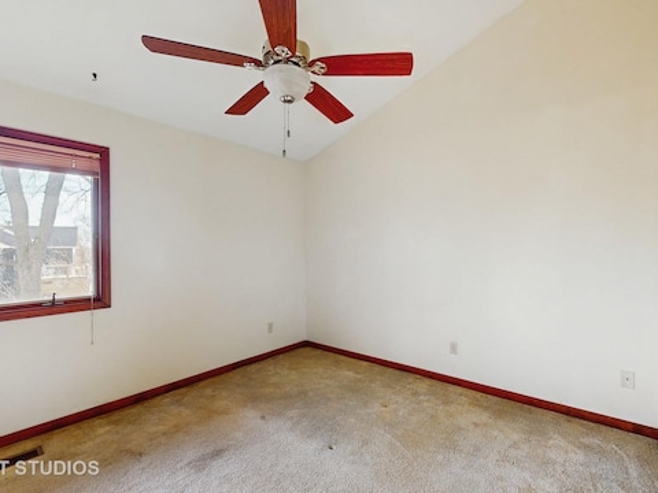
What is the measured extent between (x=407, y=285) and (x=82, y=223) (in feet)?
9.18

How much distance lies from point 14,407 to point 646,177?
14.4ft

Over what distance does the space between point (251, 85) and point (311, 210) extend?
5.87 feet

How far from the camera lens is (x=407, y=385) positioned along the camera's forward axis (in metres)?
3.07

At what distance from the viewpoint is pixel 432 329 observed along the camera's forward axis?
3.21 meters

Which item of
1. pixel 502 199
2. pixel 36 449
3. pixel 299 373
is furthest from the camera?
pixel 299 373

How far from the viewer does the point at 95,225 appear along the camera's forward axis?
2.71 m

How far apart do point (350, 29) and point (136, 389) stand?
10.6ft

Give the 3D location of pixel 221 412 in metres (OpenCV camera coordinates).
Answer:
(-0.82, 1.27, 2.66)

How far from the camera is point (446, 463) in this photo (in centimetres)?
198

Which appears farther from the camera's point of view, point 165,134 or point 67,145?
point 165,134

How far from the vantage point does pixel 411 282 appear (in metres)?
3.35

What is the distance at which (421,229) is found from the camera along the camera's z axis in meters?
3.26

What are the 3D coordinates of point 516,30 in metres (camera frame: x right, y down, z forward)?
(1.47, -1.69, 2.62)

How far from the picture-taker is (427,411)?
2591mm

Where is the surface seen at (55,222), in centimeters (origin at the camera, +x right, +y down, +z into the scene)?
(-196, -17, 256)

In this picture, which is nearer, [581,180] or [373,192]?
[581,180]

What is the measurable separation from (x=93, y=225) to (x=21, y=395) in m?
1.22

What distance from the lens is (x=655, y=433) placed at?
2.16 metres

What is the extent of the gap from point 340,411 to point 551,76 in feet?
9.85

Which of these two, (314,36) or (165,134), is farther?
(165,134)

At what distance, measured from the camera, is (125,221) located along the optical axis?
2798 mm

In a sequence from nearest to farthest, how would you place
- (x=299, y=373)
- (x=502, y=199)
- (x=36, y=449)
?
1. (x=36, y=449)
2. (x=502, y=199)
3. (x=299, y=373)
